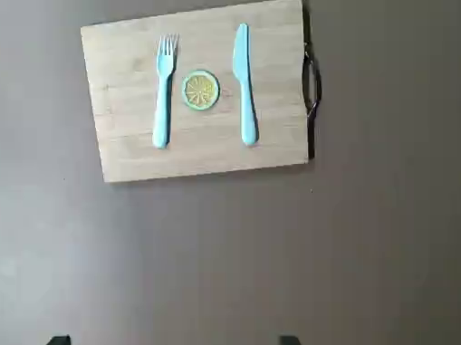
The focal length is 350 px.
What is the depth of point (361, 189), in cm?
56.4
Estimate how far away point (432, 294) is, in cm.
59.3
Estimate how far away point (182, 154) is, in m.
0.564
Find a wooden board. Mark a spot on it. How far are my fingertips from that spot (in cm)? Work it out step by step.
Where the fingertips would meet: at (178, 339), depth ≈ 15.6 cm
Wooden board: at (206, 144), depth ≈ 55.8 cm
Ahead = object depth - fingertip depth = 55.8 - 15.6 = 40.2 cm
Right of the fingertips ≈ 2.2 cm
Down from the fingertips ≈ -16.9 cm
Total distance = sqrt(ahead^2 + right^2 + down^2) = sqrt(40.2^2 + 2.2^2 + (-16.9)^2) = 43.7 cm
